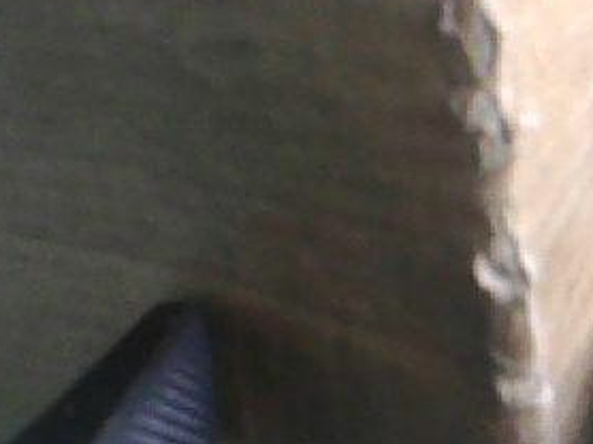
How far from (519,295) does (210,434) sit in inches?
1.69

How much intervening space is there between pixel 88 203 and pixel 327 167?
3.8 cm

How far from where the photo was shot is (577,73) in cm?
9.8

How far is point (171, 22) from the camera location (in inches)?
3.91

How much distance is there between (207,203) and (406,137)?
0.03m

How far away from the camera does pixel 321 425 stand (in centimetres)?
11.9

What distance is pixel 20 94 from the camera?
12.1cm

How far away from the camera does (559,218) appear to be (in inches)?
3.85

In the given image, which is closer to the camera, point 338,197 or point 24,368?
point 338,197

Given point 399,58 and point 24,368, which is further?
point 24,368

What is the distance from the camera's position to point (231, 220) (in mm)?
109

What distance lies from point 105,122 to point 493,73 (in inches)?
1.86

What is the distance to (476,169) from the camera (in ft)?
0.28

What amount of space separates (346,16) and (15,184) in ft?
0.20

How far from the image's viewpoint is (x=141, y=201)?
0.385 feet

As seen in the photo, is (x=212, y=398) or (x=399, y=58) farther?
(x=212, y=398)

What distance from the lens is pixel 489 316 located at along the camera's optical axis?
9.4 centimetres

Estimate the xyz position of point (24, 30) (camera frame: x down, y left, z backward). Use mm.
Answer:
(-20, 29, -114)

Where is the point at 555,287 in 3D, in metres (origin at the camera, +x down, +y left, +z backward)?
(0.006, -0.024, -0.099)

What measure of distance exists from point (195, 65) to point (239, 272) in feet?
0.08

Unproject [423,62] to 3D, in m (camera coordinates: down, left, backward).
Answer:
(-0.013, -0.010, -0.083)
